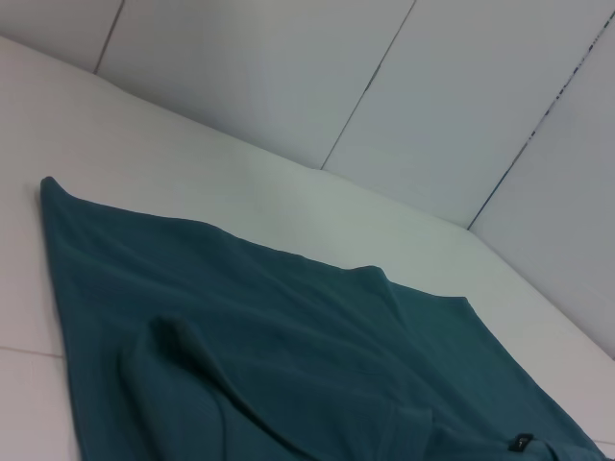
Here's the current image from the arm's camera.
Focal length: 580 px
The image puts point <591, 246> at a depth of 101cm.
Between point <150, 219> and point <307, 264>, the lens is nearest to point <150, 219>.
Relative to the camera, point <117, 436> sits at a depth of 30cm.
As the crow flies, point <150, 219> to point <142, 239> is 5cm.
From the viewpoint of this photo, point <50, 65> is 77cm away.
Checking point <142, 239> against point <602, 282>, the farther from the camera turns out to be point <602, 282>.
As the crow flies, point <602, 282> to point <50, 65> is 90cm.
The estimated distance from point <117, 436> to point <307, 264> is 33cm.
